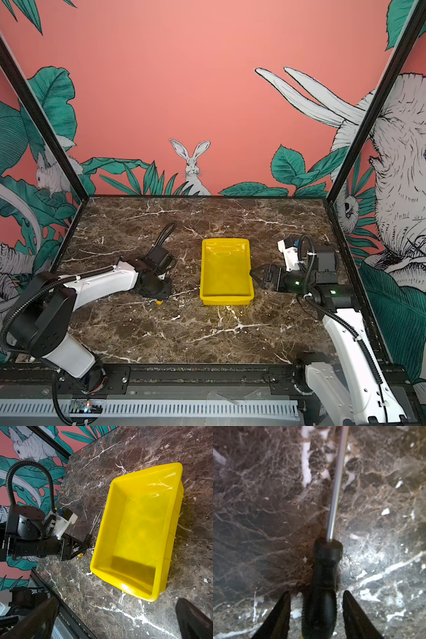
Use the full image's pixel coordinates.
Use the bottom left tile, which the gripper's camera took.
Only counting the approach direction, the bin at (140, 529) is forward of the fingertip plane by 227 mm.
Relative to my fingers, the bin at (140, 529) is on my right.
